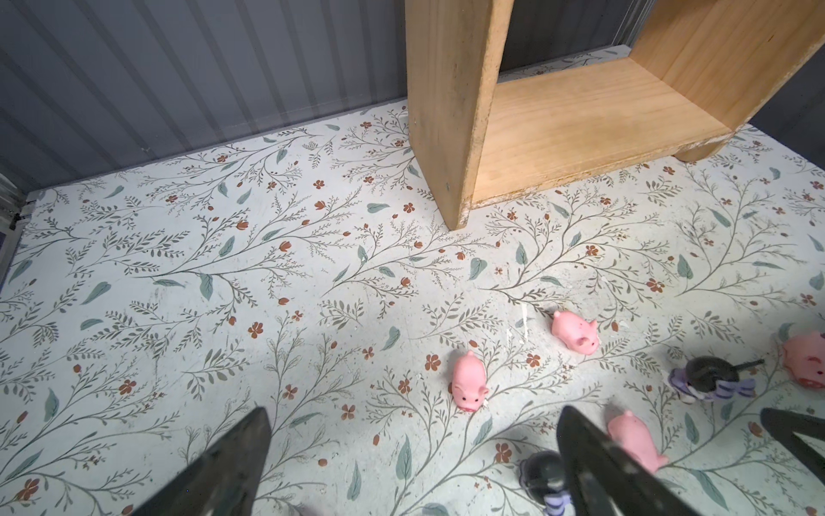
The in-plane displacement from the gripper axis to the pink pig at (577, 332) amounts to 7 inches to the right and 4 inches down.
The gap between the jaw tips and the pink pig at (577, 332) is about 10 inches.
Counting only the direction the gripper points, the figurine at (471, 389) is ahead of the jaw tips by 5 inches.
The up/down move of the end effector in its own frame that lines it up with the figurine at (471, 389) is 5 inches down.
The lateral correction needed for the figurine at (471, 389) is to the right.
